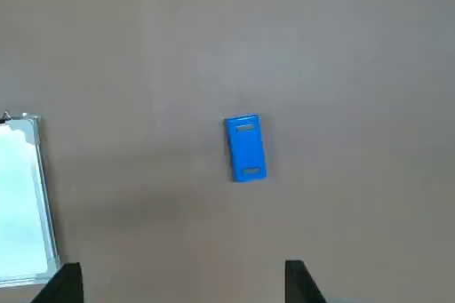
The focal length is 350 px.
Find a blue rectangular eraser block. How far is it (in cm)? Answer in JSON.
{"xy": [243, 128], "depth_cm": 56.5}
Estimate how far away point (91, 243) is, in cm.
61.7
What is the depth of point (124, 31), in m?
0.578
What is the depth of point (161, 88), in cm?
58.8
